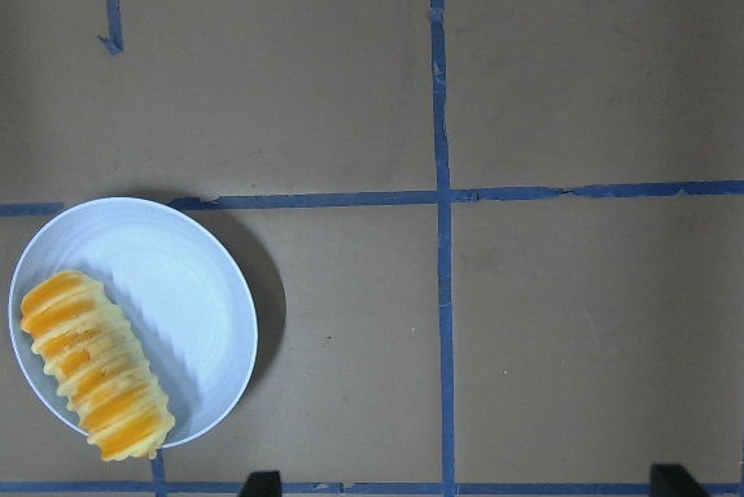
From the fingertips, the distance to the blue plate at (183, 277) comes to 383 mm.
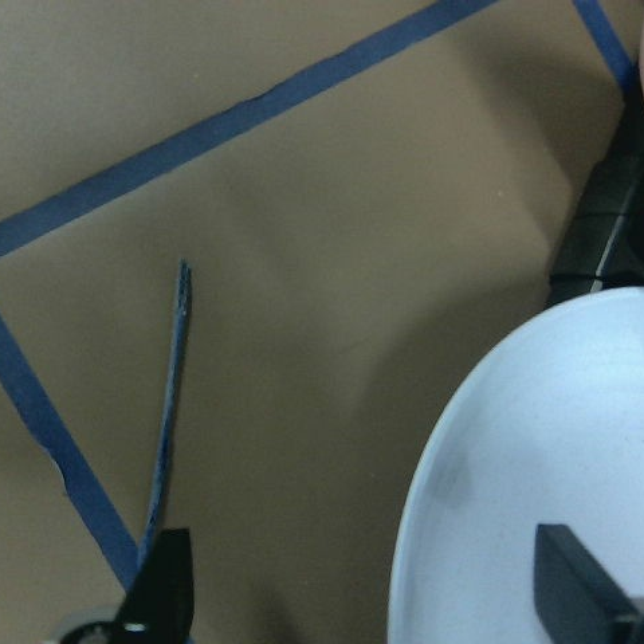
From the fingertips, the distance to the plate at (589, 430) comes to 88 mm.
